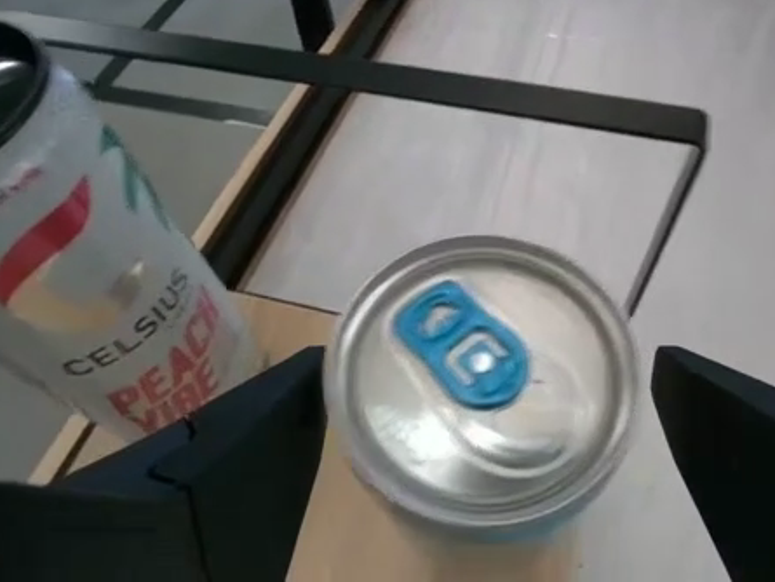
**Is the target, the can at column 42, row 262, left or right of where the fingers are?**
Left.

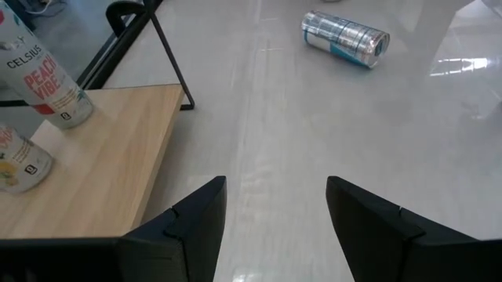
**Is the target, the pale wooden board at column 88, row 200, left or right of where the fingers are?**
Left.

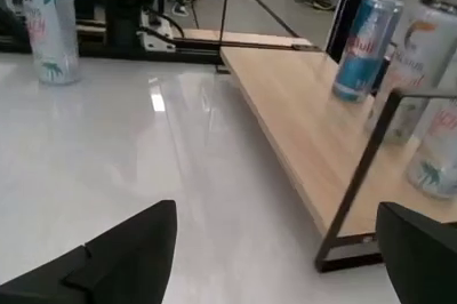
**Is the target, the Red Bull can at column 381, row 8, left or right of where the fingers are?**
Right.

